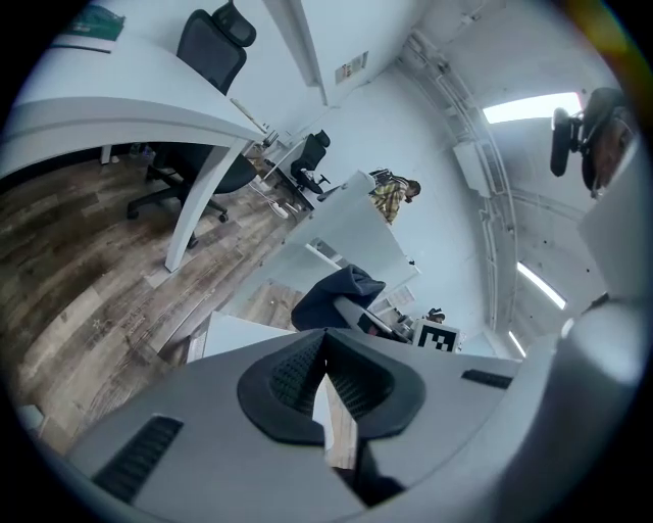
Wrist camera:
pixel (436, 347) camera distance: 15 cm.
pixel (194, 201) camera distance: 37 cm.
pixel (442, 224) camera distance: 261 cm.
